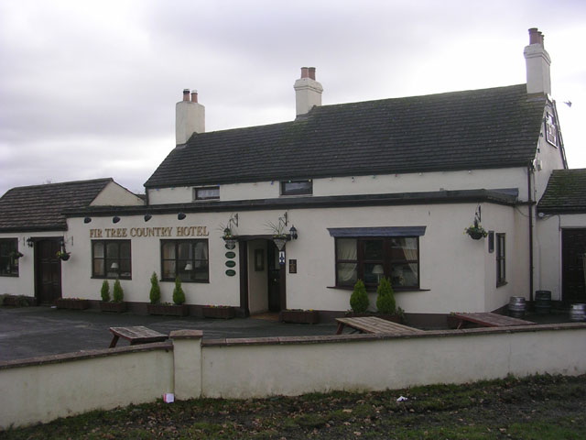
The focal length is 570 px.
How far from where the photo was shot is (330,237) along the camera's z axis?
596 inches

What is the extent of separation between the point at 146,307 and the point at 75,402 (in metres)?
10.2

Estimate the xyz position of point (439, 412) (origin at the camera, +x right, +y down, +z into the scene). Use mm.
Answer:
(1920, 2534, 7555)

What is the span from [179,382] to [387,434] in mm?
3102

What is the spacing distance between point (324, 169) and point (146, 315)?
7.32 metres

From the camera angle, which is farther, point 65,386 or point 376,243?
point 376,243

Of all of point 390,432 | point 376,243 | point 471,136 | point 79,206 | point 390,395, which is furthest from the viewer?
point 79,206

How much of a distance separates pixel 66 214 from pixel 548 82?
648 inches

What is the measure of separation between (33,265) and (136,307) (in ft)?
18.4

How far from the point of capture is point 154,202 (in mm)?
22828

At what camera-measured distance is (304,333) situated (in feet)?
44.7

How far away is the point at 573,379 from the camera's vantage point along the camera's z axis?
8.88 meters

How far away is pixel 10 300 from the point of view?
69.8 feet

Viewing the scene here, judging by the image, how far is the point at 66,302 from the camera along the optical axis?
19281mm

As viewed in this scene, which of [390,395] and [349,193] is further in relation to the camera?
[349,193]

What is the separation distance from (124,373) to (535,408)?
18.3 feet

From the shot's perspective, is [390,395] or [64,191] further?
[64,191]

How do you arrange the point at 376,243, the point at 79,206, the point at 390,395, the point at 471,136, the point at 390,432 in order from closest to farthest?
the point at 390,432
the point at 390,395
the point at 376,243
the point at 471,136
the point at 79,206

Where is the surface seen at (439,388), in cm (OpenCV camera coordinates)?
(217, 249, 852)

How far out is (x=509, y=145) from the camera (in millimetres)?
16828

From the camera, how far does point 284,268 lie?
1577 centimetres

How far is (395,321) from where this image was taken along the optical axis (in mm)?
14039

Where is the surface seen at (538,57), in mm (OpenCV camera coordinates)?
(7660, -5064, 17906)
